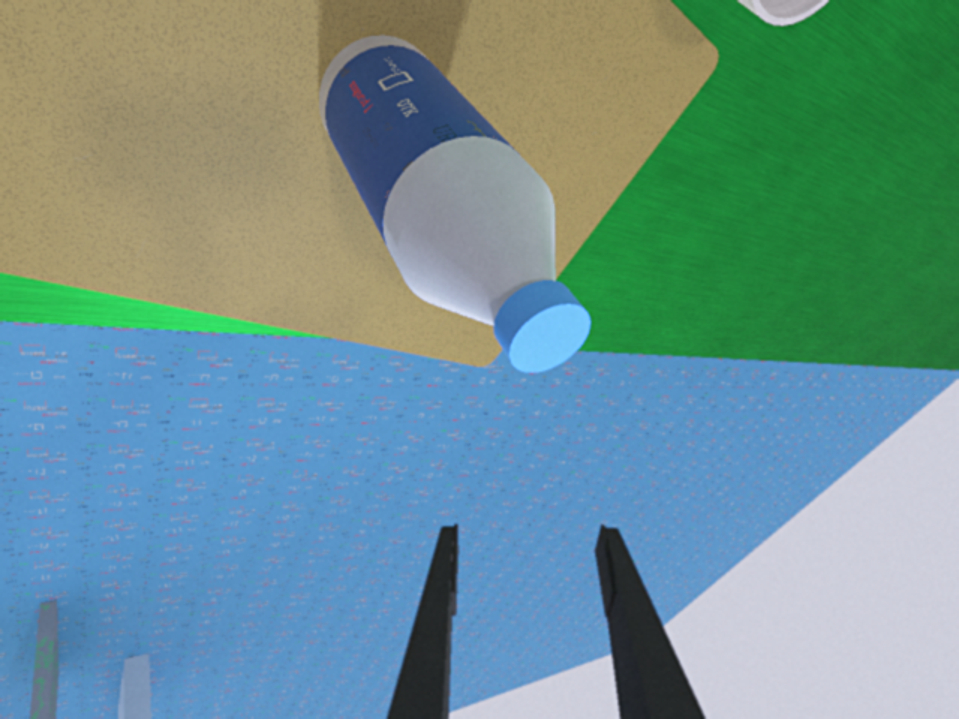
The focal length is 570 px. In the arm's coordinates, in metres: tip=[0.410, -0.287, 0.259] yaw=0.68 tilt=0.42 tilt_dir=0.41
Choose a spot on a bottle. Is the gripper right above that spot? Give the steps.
Bottle: at (451, 199)
Going straight down, the gripper lands at: (289, 69)
Offset right in the image ~ 0.030 m
Offset up in the image ~ 0.002 m
Image right, in the arm's axes = (cos(yaw), sin(yaw)) = (cos(0.68), sin(0.68)) = (0.778, 0.629)
Image up, in the arm's axes = (-sin(yaw), cos(yaw)) = (-0.629, 0.778)
Move = offset right * image right + offset up * image up = 0.030 * (0.778, 0.629) + 0.002 * (-0.629, 0.778) = (0.022, 0.020) m
Target = tip + move = (0.410, -0.287) + (0.022, 0.020) = (0.432, -0.267) m
Length of the move = sqrt(0.022**2 + 0.020**2) = 0.030 m
Lined up (within 0.02 m)? 0.030 >= 0.02, so no
